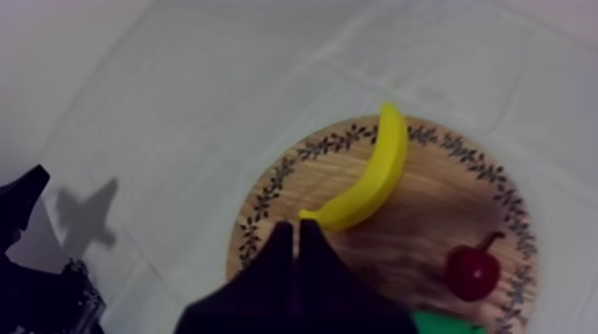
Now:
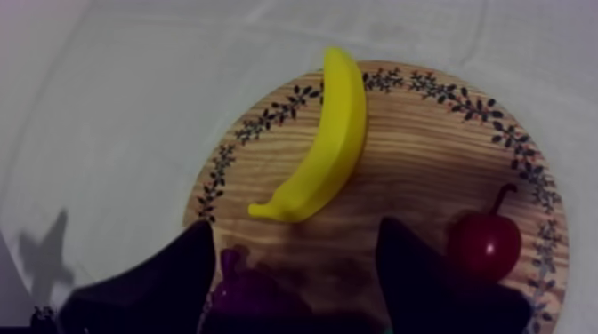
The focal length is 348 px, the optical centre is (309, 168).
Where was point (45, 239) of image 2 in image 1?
[89, 200]
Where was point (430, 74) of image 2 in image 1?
[459, 137]
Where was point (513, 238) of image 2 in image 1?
[495, 271]
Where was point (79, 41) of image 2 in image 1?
[150, 27]
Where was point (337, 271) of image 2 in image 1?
[360, 273]
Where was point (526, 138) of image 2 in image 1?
[520, 200]
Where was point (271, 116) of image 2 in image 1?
[330, 144]
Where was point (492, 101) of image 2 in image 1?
[501, 168]
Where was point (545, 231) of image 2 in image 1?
[521, 272]
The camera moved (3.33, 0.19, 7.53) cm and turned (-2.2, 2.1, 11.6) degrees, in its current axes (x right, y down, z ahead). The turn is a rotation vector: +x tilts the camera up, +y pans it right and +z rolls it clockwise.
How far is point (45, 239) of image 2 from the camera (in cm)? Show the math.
Match in image 1: (89, 200)
Lens distortion: too large to triangulate
Depth by eye ≈ 40.3 cm
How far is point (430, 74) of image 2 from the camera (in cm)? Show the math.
Match in image 1: (459, 137)
Lens distortion: too large to triangulate
Depth by eye ≈ 24.2 cm
